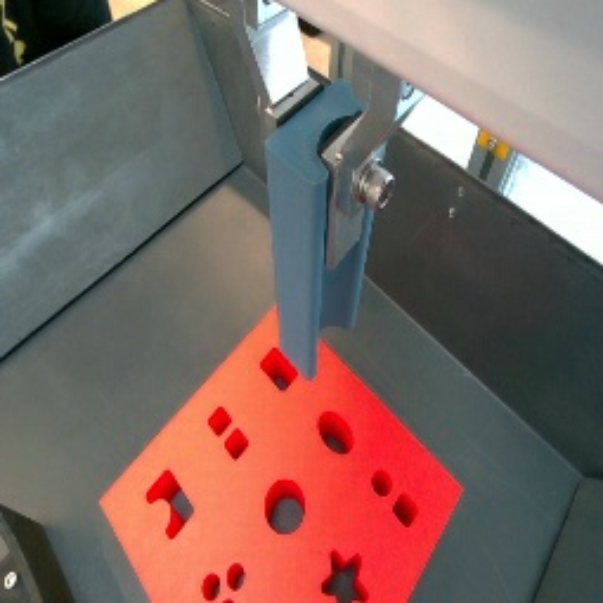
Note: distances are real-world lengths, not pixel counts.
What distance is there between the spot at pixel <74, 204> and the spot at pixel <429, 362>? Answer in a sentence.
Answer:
The spot at pixel <74, 204> and the spot at pixel <429, 362> are 0.47 meters apart.
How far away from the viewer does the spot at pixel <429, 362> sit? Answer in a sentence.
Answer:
The camera is separated from the spot at pixel <429, 362> by 0.44 meters.
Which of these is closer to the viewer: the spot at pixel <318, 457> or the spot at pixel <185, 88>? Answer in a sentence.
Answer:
Checking the spot at pixel <318, 457> against the spot at pixel <185, 88>, the one with less depth is the spot at pixel <318, 457>.
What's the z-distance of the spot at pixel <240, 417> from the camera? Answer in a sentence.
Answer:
Looking through the camera, the spot at pixel <240, 417> is about 0.35 meters away.
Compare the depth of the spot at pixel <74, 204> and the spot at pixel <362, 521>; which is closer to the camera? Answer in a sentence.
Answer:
From the camera's viewpoint, the closer of the spot at pixel <74, 204> and the spot at pixel <362, 521> is the spot at pixel <362, 521>.
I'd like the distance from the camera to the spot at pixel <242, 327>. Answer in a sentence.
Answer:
Looking through the camera, the spot at pixel <242, 327> is about 0.46 meters away.
